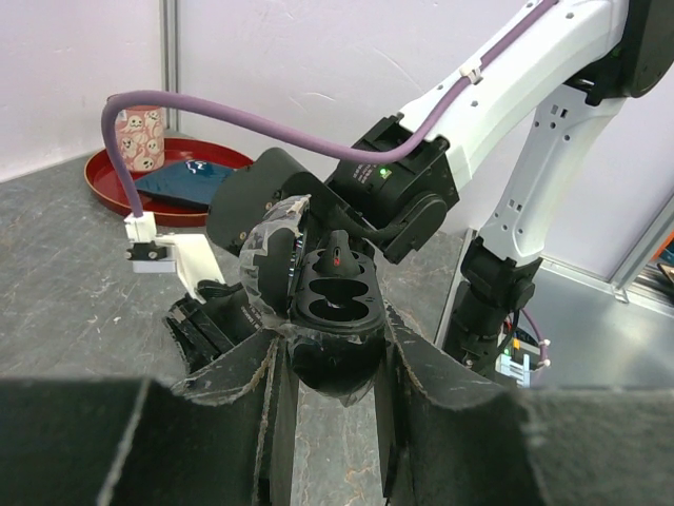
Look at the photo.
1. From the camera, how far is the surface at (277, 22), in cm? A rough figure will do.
79 centimeters
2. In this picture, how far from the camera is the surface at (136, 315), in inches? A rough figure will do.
19 inches
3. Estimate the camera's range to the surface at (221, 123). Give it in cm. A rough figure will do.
93 centimeters
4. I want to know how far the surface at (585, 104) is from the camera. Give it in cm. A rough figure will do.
36 centimeters
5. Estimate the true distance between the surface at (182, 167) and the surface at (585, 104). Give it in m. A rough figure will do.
0.63 meters
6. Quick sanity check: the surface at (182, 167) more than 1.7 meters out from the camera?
no
